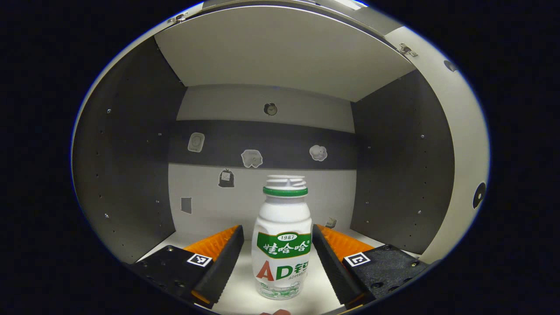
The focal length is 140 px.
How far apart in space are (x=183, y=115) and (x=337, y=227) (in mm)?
552

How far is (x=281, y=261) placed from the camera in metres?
0.088

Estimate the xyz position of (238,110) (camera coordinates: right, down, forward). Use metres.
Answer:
(-0.095, -0.133, 0.300)

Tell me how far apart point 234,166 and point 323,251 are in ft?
0.827

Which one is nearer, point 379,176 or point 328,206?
point 379,176

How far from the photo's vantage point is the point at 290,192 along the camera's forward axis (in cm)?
10.0

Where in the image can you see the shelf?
(238, 284)

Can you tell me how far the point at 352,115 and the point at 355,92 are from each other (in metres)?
0.086

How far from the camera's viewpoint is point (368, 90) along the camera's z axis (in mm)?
273

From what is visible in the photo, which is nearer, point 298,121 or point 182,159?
point 182,159

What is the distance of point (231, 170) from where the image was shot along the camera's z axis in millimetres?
289

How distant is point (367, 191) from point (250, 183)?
0.296 metres

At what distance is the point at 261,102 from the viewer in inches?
12.21

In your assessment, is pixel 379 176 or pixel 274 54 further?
pixel 379 176

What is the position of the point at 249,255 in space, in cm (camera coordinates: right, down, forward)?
(-6.2, 23.3, 23.0)

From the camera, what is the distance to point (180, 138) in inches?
10.47

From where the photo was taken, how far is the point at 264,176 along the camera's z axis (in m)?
0.303

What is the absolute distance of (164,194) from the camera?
23.0 centimetres
